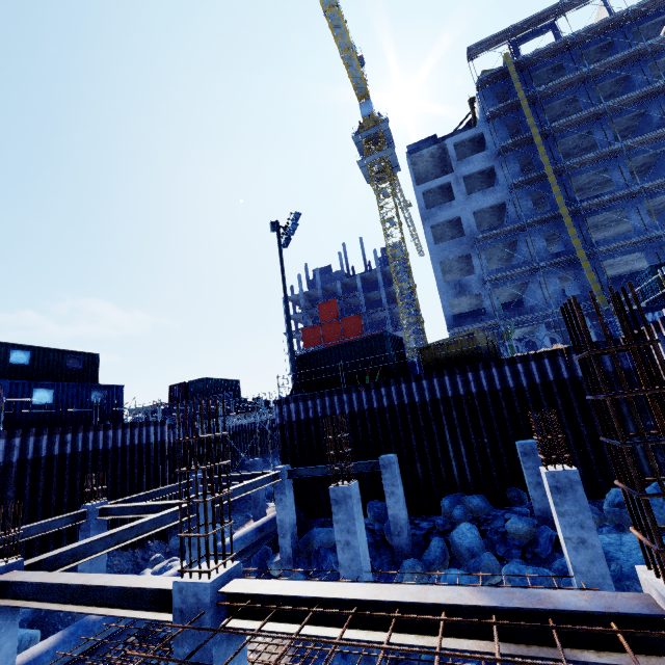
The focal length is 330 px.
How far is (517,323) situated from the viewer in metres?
28.6

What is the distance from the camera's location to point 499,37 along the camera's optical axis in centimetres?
3291

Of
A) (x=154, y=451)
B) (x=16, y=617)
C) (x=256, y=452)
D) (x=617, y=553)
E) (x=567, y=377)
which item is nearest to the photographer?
(x=16, y=617)

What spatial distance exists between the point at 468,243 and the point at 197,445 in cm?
3030

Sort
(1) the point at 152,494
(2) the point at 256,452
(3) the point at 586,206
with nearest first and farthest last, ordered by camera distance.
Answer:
(1) the point at 152,494
(3) the point at 586,206
(2) the point at 256,452

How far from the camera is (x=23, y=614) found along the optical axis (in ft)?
40.9

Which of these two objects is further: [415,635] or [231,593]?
[231,593]

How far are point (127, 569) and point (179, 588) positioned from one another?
54.7ft

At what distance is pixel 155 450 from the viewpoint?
20.0 metres

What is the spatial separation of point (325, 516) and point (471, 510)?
22.4 ft

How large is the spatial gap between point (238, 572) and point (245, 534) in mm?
11849

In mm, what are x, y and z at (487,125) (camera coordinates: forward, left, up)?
(32812, -15330, 20457)

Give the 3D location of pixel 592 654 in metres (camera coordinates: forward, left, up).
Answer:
(2.76, -2.16, -2.67)

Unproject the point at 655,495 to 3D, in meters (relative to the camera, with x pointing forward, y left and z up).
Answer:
(2.66, -2.58, -1.30)

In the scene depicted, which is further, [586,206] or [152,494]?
[586,206]

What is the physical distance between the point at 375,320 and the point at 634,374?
51068mm

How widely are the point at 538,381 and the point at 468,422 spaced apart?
130 inches

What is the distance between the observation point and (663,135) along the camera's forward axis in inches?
1037

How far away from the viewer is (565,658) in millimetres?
2504

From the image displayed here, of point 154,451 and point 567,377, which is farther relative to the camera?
point 154,451

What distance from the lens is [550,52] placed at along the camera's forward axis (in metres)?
30.9

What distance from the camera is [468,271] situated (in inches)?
1460

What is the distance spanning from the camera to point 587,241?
27703 millimetres
